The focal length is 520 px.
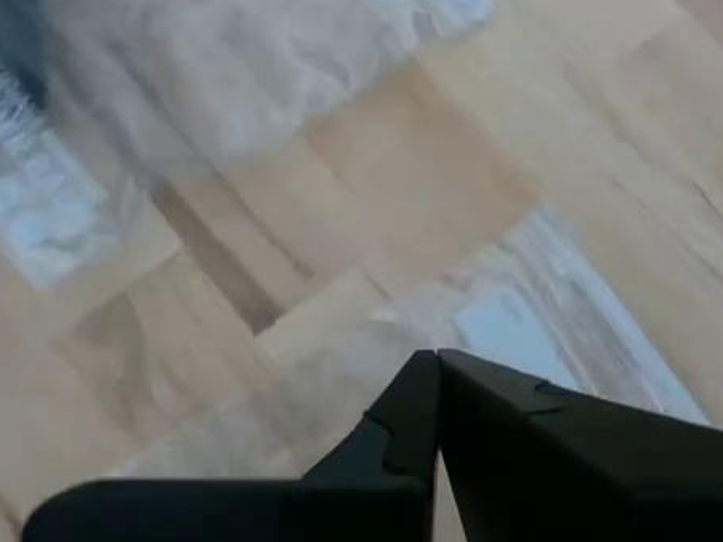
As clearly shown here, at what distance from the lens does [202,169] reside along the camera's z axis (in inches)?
5.83

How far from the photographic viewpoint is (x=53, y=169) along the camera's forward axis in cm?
14.6

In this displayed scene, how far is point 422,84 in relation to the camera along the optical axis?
0.518ft

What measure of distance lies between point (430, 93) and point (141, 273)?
9.8 cm

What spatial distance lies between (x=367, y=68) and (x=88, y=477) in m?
0.13

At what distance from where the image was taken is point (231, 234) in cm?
14.4

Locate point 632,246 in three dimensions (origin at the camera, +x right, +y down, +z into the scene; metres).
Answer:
(0.080, -0.007, 0.150)

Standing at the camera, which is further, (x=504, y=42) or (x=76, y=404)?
(x=504, y=42)

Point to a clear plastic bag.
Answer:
(544, 335)

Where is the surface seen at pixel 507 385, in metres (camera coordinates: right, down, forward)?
(0.024, 0.019, 0.084)

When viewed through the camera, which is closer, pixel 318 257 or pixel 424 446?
pixel 424 446

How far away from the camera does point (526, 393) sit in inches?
3.02

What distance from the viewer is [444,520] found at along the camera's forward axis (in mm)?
129

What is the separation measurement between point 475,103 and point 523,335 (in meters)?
0.07

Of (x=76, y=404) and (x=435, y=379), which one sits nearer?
(x=435, y=379)

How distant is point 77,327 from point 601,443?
129mm

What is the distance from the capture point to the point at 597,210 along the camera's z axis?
15.2 centimetres

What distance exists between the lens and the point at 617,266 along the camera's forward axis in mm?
148
